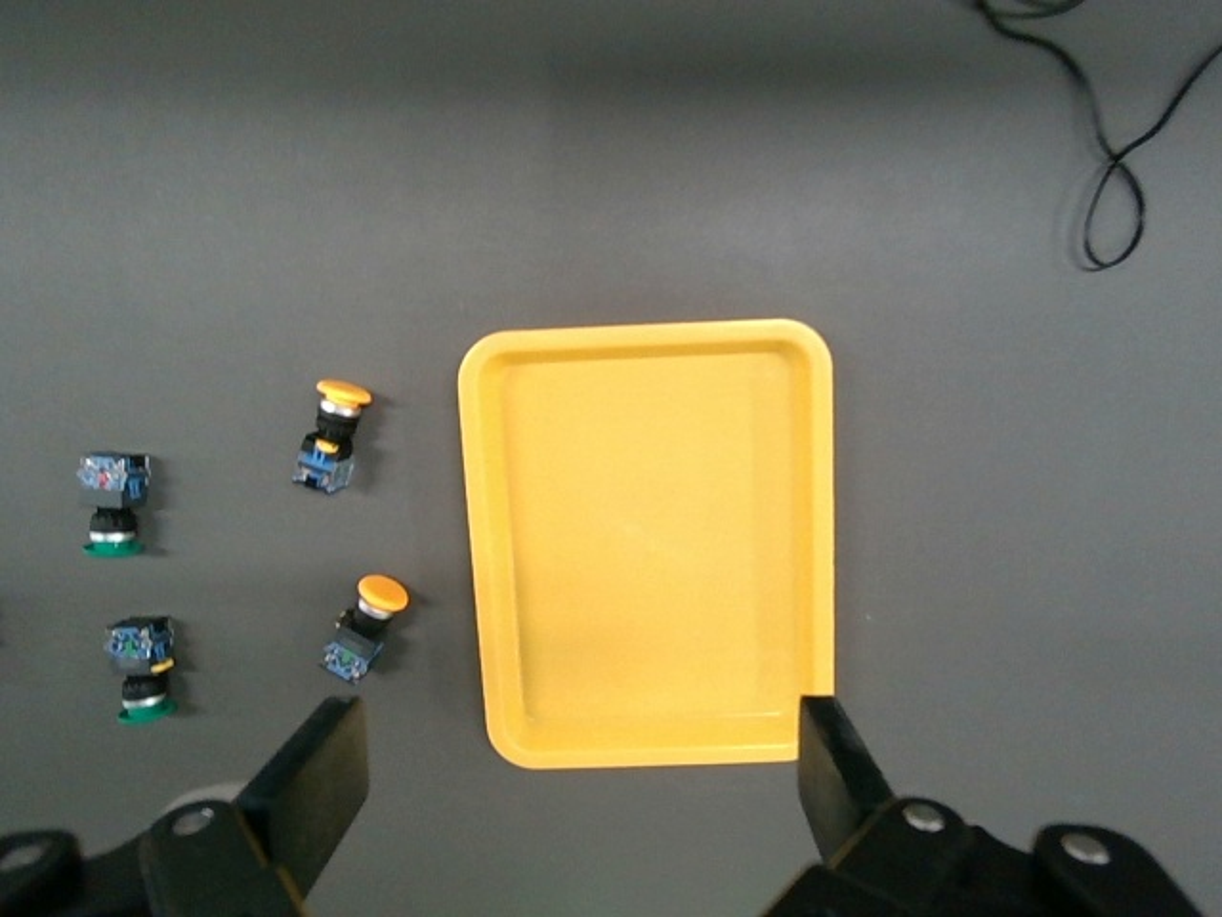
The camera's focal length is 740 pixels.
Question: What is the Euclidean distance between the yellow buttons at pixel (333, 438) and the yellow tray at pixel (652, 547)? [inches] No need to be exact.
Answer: 10in

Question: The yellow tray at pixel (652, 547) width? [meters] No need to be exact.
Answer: 0.26m

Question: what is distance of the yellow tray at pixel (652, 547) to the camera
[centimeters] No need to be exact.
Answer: 57cm

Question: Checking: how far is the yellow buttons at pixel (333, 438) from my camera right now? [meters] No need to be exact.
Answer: 0.54m

